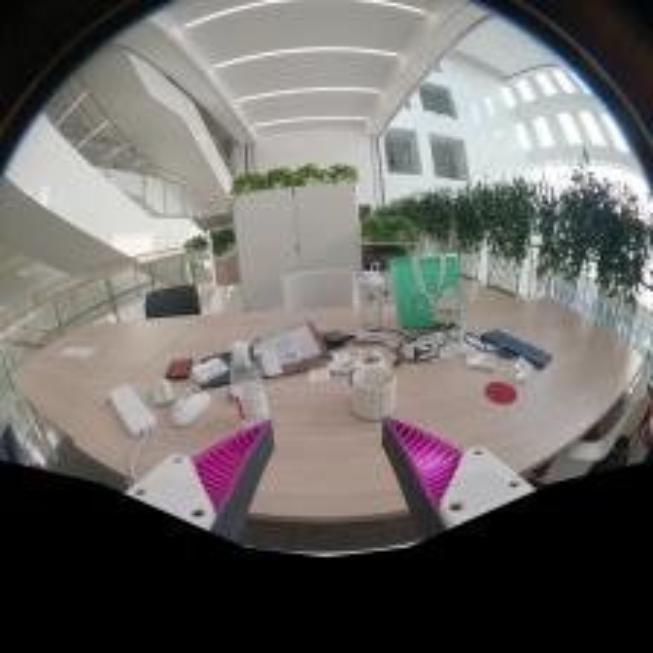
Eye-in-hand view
3D distance between the surface at (284, 505) and the surface at (499, 327)	94 cm
the red disc near (502, 386) depth (from camera)	49 cm
depth reading for the small pale cup near (371, 392)	43 cm
the surface at (432, 421) z distance from camera	43 cm
the round wooden table near (322, 467) z distance from camera	35 cm
direct distance the round wooden table near (322, 467)–the green bag near (429, 287)	68 cm
